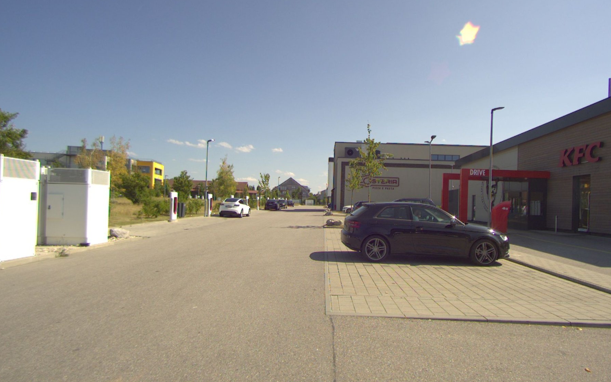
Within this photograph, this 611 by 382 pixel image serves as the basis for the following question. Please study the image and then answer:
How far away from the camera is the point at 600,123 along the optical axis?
52.8 ft

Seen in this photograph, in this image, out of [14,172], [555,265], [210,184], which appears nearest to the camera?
[555,265]

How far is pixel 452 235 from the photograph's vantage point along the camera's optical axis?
7952mm

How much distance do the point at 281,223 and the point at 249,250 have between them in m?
9.60

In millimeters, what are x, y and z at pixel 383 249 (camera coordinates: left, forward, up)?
(-1885, 8054, -1363)

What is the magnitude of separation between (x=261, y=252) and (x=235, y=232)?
573 cm

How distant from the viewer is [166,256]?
28.0 ft

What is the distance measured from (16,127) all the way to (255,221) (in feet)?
48.4

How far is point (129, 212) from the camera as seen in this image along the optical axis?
2592 cm

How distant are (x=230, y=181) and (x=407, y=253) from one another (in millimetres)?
61395

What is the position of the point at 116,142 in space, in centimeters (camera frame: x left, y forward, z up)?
(2768, 5028, 681)

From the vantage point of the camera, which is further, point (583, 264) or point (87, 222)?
point (87, 222)

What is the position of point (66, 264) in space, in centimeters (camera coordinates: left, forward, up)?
(527, 754, -155)

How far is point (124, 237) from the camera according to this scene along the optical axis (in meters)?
12.2

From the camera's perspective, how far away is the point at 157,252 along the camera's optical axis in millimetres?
9041

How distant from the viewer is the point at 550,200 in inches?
772

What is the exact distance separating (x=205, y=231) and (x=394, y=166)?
3411 centimetres

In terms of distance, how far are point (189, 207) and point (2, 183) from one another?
78.4 feet

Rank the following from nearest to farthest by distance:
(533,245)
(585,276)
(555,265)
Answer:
1. (585,276)
2. (555,265)
3. (533,245)

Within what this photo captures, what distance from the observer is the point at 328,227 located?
16.4 meters

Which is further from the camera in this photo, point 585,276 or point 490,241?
point 490,241

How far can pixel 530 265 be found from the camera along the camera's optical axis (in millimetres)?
7690

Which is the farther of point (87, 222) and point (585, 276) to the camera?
point (87, 222)
